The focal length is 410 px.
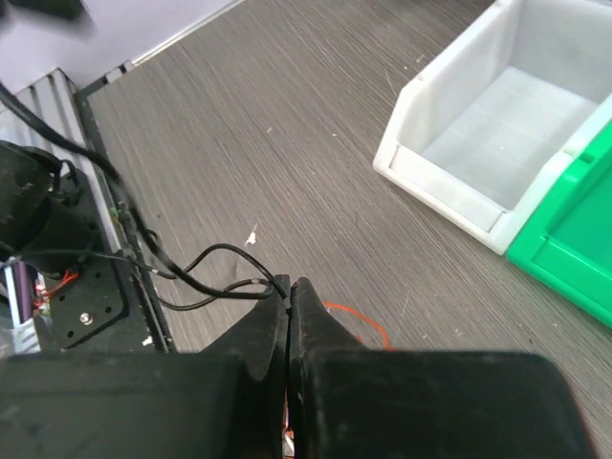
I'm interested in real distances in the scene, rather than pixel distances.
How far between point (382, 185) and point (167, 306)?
0.216m

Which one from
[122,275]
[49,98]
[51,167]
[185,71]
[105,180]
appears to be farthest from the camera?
[49,98]

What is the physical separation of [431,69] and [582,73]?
0.134m

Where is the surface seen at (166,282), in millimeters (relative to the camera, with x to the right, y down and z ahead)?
(-127, 48, 373)

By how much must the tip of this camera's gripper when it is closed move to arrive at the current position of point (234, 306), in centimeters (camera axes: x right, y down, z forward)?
(-5.4, 4.5, 19.6)

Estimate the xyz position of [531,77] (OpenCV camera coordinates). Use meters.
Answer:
(0.201, -0.135, 0.372)

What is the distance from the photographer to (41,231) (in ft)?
1.124

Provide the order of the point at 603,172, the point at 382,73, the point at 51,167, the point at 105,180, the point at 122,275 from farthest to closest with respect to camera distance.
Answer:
the point at 105,180 > the point at 382,73 > the point at 122,275 > the point at 51,167 > the point at 603,172

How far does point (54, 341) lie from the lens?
1.195 feet

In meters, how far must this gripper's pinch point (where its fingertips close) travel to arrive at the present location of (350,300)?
0.182

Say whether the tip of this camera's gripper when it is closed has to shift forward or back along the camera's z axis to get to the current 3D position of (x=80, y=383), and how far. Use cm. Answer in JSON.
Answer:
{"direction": "back", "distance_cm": 11.7}

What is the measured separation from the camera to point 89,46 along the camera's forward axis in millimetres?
574

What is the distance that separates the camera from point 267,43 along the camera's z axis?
19.14 inches

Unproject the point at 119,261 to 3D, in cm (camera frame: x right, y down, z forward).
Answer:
(-18.0, 3.1, 39.3)

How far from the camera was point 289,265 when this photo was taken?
1.148 feet

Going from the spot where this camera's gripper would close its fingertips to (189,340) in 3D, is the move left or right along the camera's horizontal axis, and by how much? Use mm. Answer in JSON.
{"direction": "left", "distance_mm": 90}

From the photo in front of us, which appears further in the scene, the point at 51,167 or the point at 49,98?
the point at 49,98

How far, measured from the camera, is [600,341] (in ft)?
0.883

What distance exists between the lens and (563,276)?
258 mm

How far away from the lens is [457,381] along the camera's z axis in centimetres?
3.2

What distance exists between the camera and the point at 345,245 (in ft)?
1.131

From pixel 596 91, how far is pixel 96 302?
1.517 feet

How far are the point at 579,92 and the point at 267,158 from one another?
0.911ft

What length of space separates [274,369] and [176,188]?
0.384 meters

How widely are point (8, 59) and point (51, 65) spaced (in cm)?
5.0

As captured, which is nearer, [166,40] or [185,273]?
[185,273]
